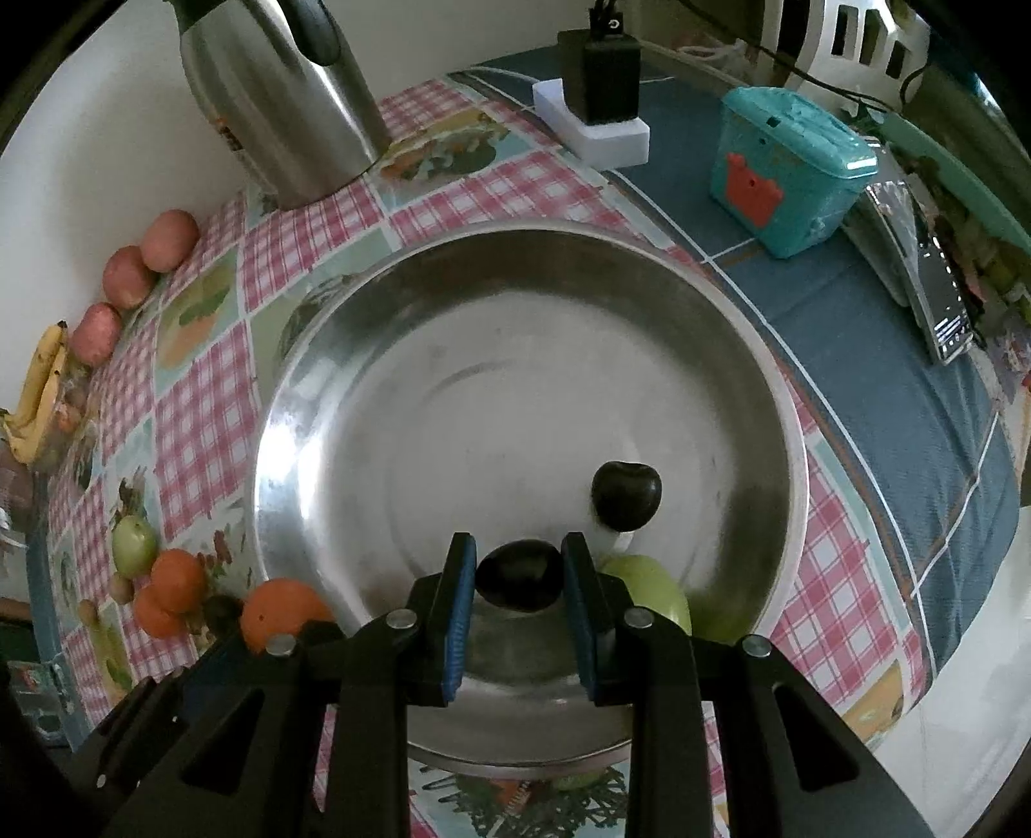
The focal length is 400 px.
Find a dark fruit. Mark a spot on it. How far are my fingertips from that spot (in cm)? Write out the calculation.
Where the fingertips would meet: pixel (516, 552), depth ≈ 12.9 cm
Dark fruit: pixel (624, 490), depth ≈ 13.4 cm
Ahead = object depth − fingertip depth = 13.4 − 12.9 = 0.5 cm
Right of the fingertips ≈ 3.8 cm
Down from the fingertips ≈ -2.0 cm
Distance = √(ahead² + right² + down²) = √(0.5² + 3.8² + (-2.0)²) = 4.3 cm
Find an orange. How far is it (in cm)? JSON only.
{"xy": [277, 606], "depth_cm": 10.5}
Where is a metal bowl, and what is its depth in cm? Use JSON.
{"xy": [467, 385], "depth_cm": 17.8}
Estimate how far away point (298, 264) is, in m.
0.225
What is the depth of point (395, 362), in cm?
18.5
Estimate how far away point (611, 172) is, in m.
0.206
